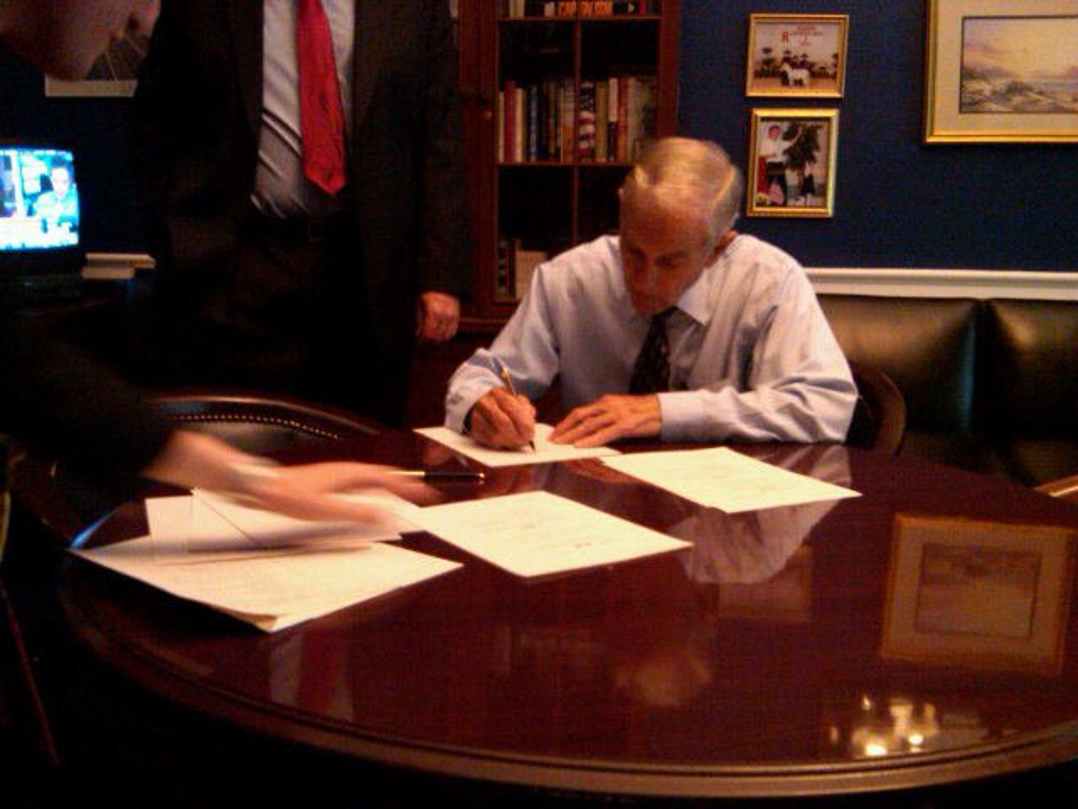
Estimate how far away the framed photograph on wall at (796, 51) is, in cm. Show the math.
Opposite edges: (746, 56), (846, 56)
Actual span ≈ 32.6 cm
Span in pixels = 846 - 746 = 100 px
Focal length ≈ 1060 px
Depth = focal length × actual span / span in pixels = 1060 × 32.6 / 100 = 345.6 cm
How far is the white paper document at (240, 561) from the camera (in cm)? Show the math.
Opposite edges: (73, 549), (458, 566)
Actual span ≈ 33.4 cm
Span in pixels = √((458 - 73)² + (566 - 549)²) = 385 px
Depth = focal length × actual span / span in pixels = 1060 × 33.4 / 385 = 92.0 cm
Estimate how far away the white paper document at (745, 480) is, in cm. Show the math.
Opposite edges: (601, 459), (859, 495)
Actual span ≈ 33.0 cm
Span in pixels = √((859 - 601)² + (495 - 459)²) = 260 px
Depth = focal length × actual span / span in pixels = 1060 × 33.0 / 260 = 134.5 cm
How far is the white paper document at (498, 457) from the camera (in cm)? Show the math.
Opposite edges: (413, 431), (618, 454)
Actual span ≈ 29.5 cm
Span in pixels = √((618 - 413)² + (454 - 431)²) = 206 px
Depth = focal length × actual span / span in pixels = 1060 × 29.5 / 206 = 151.8 cm
